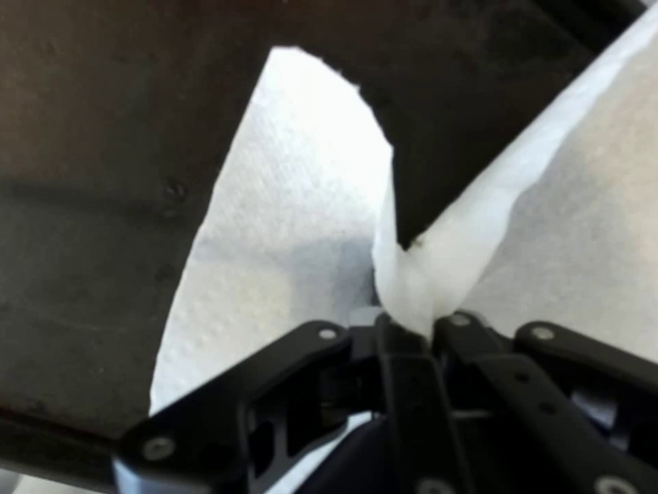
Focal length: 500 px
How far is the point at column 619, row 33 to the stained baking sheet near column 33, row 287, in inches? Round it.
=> 7 in
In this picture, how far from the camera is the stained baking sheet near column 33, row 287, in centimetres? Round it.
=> 15 cm
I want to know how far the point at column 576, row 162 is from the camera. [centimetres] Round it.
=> 16 cm
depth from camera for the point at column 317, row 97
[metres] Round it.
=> 0.14 m
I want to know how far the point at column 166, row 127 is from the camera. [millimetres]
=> 136 mm
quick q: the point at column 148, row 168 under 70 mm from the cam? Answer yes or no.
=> no
